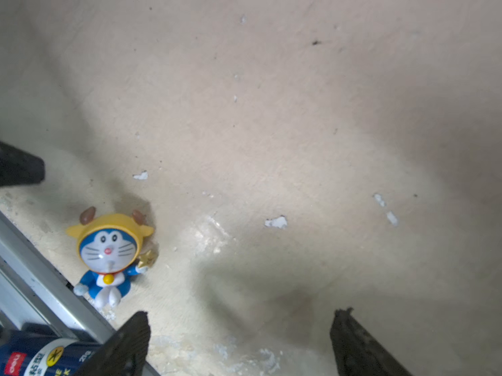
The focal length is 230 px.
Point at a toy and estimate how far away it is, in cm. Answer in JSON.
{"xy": [108, 236], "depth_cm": 11.3}
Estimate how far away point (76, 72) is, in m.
0.14
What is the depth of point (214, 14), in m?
0.12
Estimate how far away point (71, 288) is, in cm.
15.1
